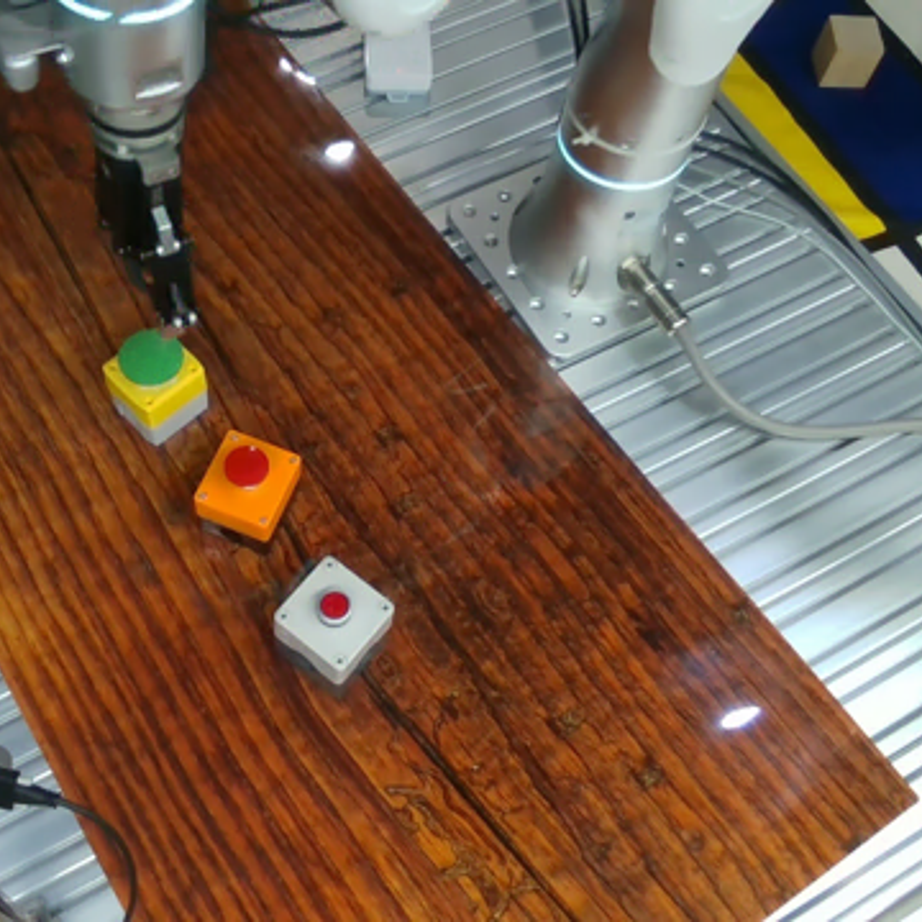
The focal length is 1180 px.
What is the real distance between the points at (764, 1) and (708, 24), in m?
0.054
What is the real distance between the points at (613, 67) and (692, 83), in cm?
6.6
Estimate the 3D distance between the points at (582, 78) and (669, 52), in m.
0.109
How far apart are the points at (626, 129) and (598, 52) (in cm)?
6.9
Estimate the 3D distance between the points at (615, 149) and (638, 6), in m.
0.148
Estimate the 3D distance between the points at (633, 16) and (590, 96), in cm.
9.8
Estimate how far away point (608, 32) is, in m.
0.979
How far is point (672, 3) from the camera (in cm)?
88.2
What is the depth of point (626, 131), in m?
1.022
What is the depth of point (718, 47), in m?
0.939
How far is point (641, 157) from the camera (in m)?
1.043
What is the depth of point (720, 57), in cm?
95.6
